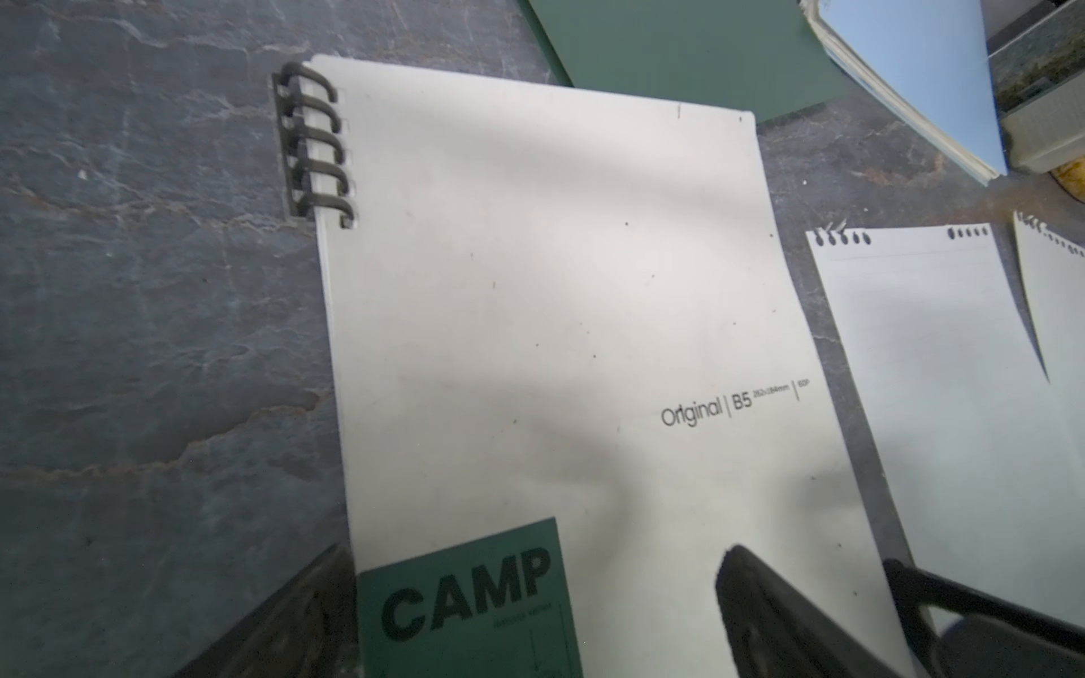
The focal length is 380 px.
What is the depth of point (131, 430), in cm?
9.1
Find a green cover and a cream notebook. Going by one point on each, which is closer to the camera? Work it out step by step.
Green cover: at (465, 611), depth: about 10.3 cm
Cream notebook: at (578, 368), depth: about 13.2 cm
Depths: 10.3 < 13.2
Closer: green cover
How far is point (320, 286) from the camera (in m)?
0.11
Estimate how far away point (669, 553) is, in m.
0.13
